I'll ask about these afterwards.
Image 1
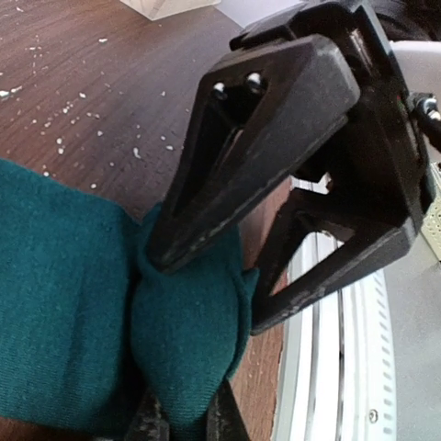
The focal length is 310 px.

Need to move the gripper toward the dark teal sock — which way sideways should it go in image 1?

left

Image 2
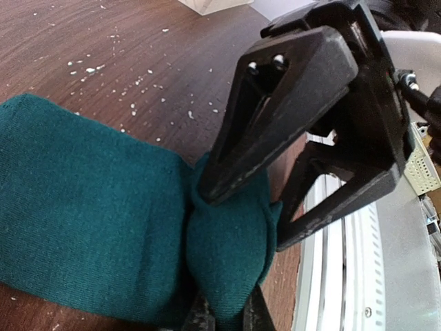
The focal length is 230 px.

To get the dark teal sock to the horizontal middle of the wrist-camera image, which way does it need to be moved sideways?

right

